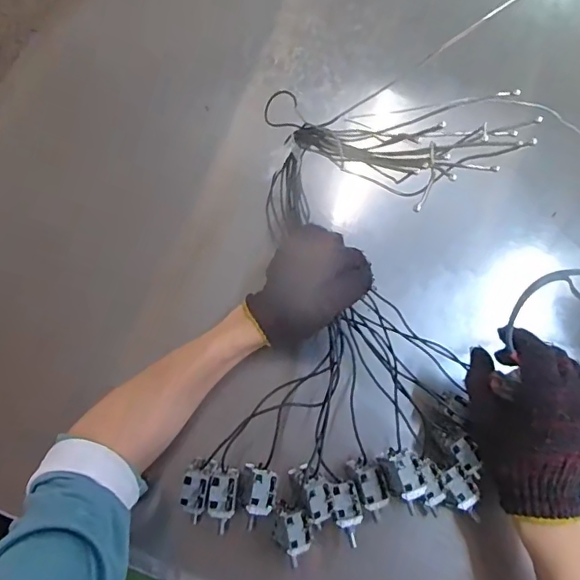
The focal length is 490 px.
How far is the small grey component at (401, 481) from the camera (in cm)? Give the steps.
Edges: (385, 451), (413, 515)
Physical size ~ 6.1 cm
Apparent size = sqrt((413 - 385)**2 + (515 - 451)**2) = 70 px
Depth = focal length * physical size / apparent size = 490 * 6.1 / 70 = 42.7 cm
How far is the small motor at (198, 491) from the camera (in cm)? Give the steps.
Edges: (210, 462), (194, 524)
Physical size ~ 6.0 cm
Apparent size = sqrt((210 - 194)**2 + (524 - 462)**2) = 64 px
Depth = focal length * physical size / apparent size = 490 * 6.0 / 64 = 45.9 cm
